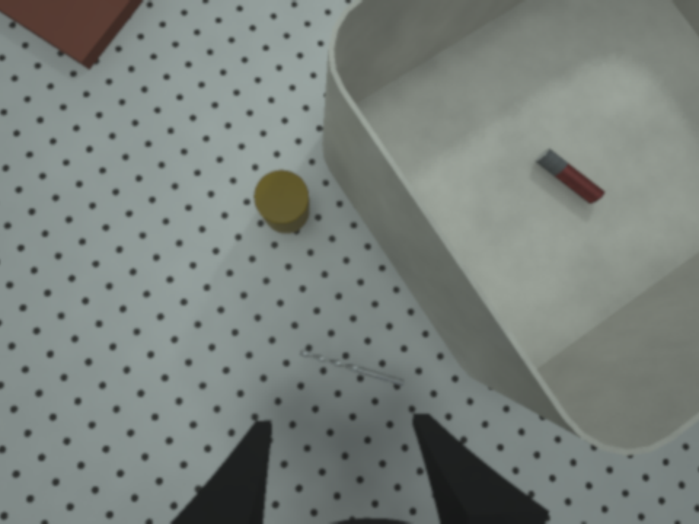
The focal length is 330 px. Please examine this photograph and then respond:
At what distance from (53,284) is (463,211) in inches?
10.19

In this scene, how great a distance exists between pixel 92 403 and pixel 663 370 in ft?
0.972

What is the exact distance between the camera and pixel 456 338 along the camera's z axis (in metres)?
0.184

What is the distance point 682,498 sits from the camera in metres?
0.220

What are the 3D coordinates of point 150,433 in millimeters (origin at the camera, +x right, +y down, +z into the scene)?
(-119, 102, 186)

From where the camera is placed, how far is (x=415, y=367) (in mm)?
208

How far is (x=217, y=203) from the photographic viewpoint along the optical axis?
20.2cm

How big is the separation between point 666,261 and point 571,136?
0.331 ft

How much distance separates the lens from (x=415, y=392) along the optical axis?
0.207 metres

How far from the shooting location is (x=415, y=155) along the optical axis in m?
0.217

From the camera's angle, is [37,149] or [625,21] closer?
[37,149]

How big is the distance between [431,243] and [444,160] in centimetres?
10.3

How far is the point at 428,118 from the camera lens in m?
0.220

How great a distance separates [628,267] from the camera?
22.6 cm

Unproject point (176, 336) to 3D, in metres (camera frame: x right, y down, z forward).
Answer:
(-0.106, 0.046, 0.193)
